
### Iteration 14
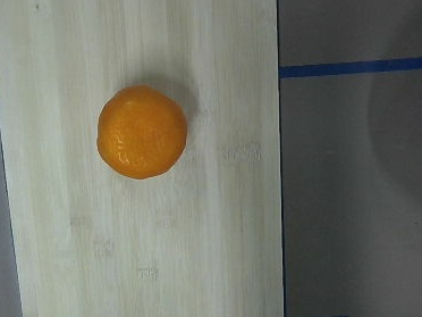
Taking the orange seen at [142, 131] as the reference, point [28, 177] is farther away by 8 centimeters.
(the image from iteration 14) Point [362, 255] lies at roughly 50 centimeters from the camera.

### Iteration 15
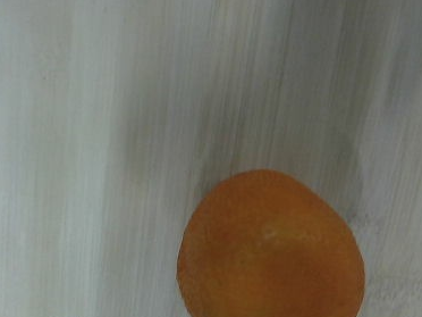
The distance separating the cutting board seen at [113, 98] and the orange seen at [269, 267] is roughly 10 centimeters.
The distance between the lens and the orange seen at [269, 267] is 19 centimeters.
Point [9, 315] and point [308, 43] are 20 centimeters apart.
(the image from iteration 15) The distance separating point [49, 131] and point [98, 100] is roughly 3 centimeters.

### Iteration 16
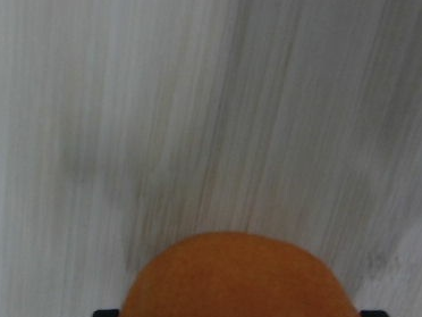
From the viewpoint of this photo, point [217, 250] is 15 centimeters away.
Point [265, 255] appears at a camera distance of 15 centimeters.
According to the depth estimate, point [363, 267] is 18 centimeters from the camera.
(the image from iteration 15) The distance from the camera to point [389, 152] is 25 centimeters.
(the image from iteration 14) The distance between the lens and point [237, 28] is 44 centimeters.
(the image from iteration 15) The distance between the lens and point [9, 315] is 26 centimeters.
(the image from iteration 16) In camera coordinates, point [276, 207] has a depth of 16 centimeters.
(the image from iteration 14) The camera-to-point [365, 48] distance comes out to 46 centimeters.
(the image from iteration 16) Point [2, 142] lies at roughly 15 centimeters from the camera.
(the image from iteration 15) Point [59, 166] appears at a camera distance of 24 centimeters.
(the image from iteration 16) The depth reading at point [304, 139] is 16 centimeters.
